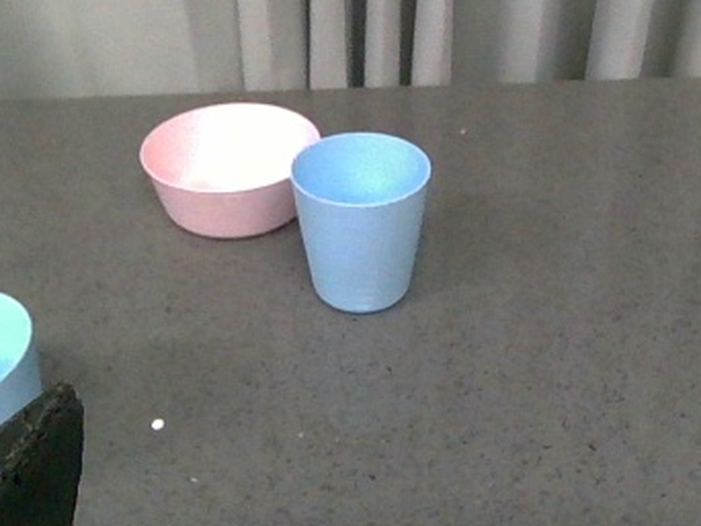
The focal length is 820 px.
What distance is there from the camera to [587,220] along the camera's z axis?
0.55 m

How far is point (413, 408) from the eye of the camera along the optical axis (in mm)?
412

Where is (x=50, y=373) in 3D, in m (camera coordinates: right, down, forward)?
(-0.159, 0.058, 0.434)

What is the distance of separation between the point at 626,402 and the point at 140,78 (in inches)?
19.70

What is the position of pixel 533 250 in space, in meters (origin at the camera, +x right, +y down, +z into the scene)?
(0.116, -0.008, 0.518)

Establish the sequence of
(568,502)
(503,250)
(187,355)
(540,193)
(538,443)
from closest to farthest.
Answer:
(568,502) < (538,443) < (187,355) < (503,250) < (540,193)

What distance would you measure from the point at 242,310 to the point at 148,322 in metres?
0.05

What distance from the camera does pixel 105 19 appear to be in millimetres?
679

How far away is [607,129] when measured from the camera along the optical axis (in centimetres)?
64.9

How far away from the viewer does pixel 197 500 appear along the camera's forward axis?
0.37 metres

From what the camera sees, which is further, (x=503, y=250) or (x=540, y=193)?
(x=540, y=193)

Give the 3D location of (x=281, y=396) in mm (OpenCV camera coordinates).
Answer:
(-35, 67, 419)

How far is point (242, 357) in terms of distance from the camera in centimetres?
44.3

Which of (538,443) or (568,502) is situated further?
(538,443)

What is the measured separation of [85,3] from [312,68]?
0.651ft

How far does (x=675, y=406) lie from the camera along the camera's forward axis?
0.41 metres

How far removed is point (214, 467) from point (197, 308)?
4.63 inches

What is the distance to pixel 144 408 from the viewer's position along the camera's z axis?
0.41 meters

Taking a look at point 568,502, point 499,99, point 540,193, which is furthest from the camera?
point 499,99

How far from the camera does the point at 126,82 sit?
71.8 cm

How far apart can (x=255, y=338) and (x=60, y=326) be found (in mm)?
113

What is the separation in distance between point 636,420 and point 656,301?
0.325 ft

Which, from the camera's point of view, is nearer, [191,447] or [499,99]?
[191,447]
